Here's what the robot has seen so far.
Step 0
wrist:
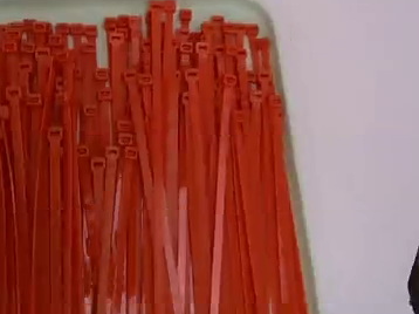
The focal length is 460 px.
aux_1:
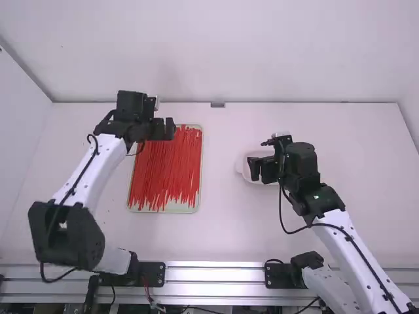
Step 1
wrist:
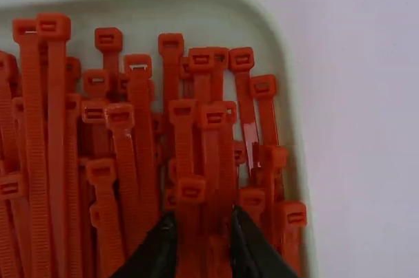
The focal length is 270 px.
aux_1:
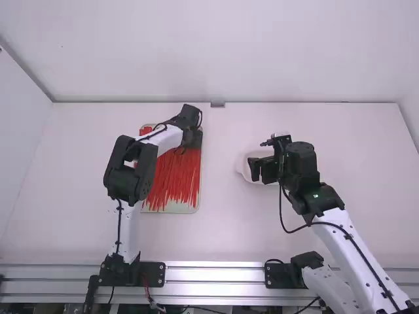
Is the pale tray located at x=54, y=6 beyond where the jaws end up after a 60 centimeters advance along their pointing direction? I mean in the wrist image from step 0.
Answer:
nope
